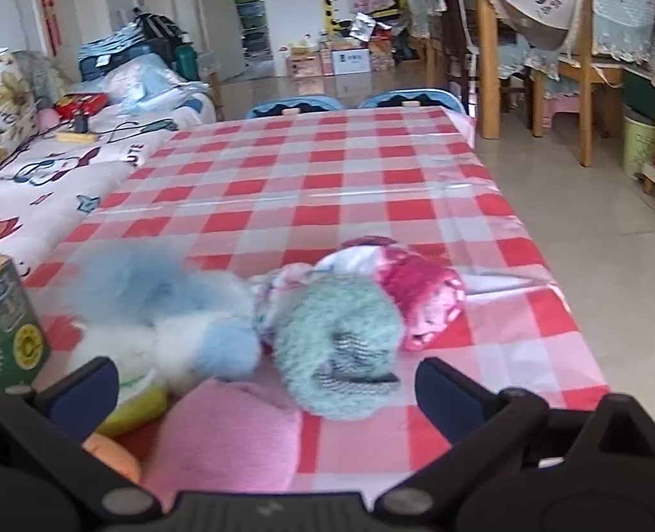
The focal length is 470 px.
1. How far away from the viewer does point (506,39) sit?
1882 mm
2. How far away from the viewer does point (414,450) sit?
267 mm
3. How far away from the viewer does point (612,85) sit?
1538 mm
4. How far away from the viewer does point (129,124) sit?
1467 mm
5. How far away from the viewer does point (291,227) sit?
532 mm
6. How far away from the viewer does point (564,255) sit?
1228 mm
